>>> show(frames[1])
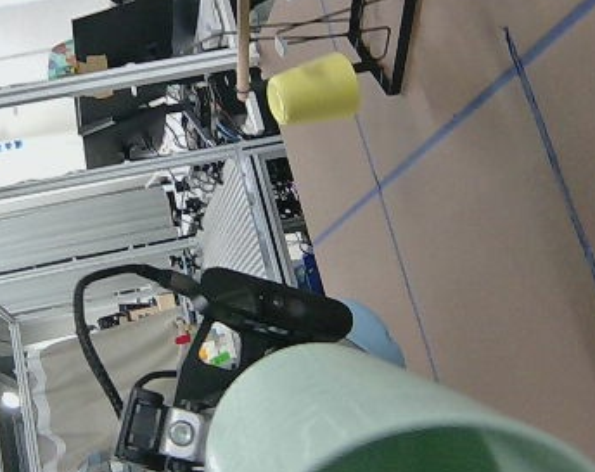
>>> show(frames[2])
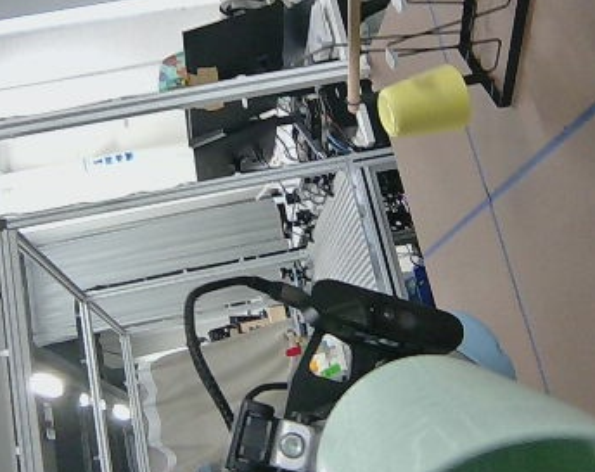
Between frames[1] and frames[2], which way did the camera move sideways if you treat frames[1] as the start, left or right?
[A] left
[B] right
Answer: A
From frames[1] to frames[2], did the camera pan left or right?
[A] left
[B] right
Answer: A
